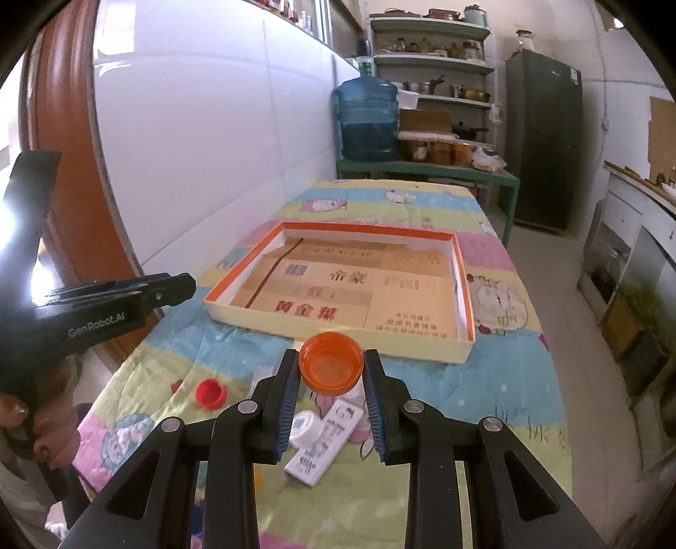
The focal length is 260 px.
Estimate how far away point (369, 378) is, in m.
0.095
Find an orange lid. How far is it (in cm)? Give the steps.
Pixel: (329, 359)
Edges: (331, 332), (331, 396)
Apparent span = 396 - 332 = 64 px
Actual span ≈ 3.0 cm
Distance from the camera = focal length · actual span / apparent span = 260 · 3.0 / 64 = 12.2 cm
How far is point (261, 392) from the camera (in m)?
0.084
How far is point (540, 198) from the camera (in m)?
1.476
